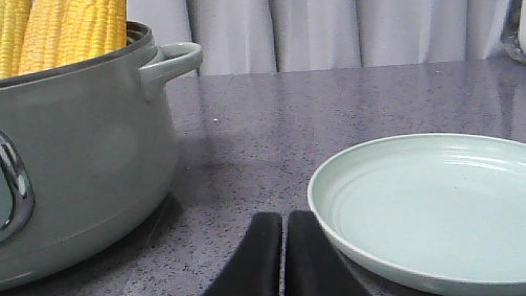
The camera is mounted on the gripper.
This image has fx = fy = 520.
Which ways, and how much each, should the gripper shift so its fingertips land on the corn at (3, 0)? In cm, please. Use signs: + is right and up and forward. [-22.8, 1.0, 33.8]
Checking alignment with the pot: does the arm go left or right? left
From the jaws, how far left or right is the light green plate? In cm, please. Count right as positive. 11.6
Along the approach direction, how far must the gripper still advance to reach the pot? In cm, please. 17.3
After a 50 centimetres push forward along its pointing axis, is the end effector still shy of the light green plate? no
